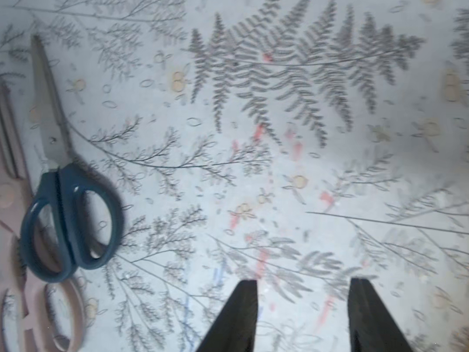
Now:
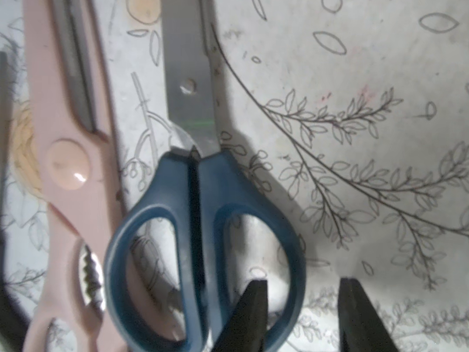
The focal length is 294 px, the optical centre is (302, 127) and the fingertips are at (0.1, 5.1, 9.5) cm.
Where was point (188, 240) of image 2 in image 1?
[57, 210]
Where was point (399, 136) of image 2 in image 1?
[145, 133]
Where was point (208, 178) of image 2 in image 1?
[64, 177]
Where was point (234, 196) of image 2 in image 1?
[77, 182]
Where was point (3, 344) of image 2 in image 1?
out of view
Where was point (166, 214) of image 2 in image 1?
[47, 201]
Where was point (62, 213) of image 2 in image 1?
[4, 222]
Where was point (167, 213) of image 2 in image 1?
[48, 200]
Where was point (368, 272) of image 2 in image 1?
[150, 202]
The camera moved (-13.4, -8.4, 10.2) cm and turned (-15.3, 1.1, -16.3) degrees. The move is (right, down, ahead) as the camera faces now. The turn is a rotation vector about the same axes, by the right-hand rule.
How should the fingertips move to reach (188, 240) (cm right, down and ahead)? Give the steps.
Same point in image 1: (57, 210)
Lens distortion: small
Without the rotation = (57, 210) rotated by (15.3, -1.1, 16.3) degrees = (47, 58)
Disparity in y = 58 - 240 = -182 px
Pixels from centre = 58 - 127 = -69 px
Depth = (focal length * move down - pixels from centre * move ahead) / disparity = (294 * (-8.4) - (-69) * 10.2) / (-182) = (-2469.6 - (-703.8)) / (-182) = -1765.8 / (-182) = 9.7 cm
Right of the camera ~ -3.8 cm
Down from the camera ~ 3.5 cm
Offset = (right, down, depth) - fingertips = (-3.8, 3.5, 9.7) - (0.1, 5.1, 9.5) = (-3.9, -1.6, 0.2) cm
Between the fingers? maybe
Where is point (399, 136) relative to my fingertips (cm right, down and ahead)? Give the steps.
Same point in image 1: (145, 133)
Lens distortion: small
Without the rotation = (145, 133) rotated by (15.3, -1.1, 16.3) degrees = (146, 5)
Disparity in x = 146 - 399 = -253 px
Pixels from centre = 146 - 302 = -156 px
Depth = (focal length * move right - pixels from centre * move ahead) / disparity = (294 * (-13.4) - (-156) * 10.2) / (-253) = (-3939.6 - (-1591.2)) / (-253) = -2348.4 / (-253) = 9.3 cm
Right of the camera = (x - centre x) * depth / focal length = (399 - 302) * 9.3 / 294 = 3.1 cm
Down from the camera = (y - centre y) * depth / focal length = (136 - 127) * 9.3 / 294 = 0.3 cm
Offset = (right, down, depth) - fingertips = (3.1, 0.3, 9.3) - (0.1, 5.1, 9.5) = (3.0, -4.8, -0.2) cm
Between the fingers? no
